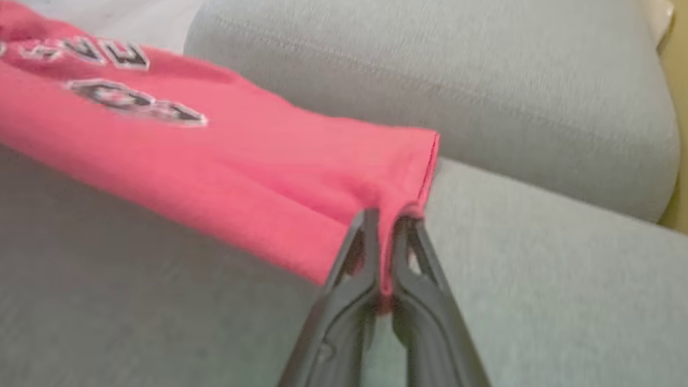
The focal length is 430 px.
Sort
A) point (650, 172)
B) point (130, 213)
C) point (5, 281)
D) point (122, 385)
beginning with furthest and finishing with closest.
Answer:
point (650, 172) → point (130, 213) → point (5, 281) → point (122, 385)

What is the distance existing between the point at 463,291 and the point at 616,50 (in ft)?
1.408

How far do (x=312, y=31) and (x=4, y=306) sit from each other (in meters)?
0.355

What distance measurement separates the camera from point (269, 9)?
1.502 feet

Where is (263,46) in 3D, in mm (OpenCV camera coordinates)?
(-82, -151, 448)

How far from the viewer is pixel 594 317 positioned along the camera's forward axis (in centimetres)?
20.1

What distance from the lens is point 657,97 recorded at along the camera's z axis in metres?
0.432

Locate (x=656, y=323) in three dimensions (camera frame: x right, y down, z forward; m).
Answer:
(0.159, 0.067, 0.204)

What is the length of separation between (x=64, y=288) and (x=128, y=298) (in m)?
0.026

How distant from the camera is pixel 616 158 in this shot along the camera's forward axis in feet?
1.296

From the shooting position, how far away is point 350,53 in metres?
0.431

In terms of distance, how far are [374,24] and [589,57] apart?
238 millimetres

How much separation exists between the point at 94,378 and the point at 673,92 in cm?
64.7

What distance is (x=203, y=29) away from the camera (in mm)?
469

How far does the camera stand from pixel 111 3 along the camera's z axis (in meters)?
1.128

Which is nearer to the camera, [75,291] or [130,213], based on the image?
[75,291]

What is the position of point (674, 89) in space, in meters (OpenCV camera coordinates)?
(0.422, -0.133, 0.506)

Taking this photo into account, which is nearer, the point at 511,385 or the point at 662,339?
the point at 511,385

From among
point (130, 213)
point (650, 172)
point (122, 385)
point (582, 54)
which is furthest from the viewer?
point (582, 54)

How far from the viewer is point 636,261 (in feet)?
0.783

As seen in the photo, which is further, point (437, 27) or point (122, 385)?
point (437, 27)

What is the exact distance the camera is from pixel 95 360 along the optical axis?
16.2 cm

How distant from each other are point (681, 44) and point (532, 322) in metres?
0.565
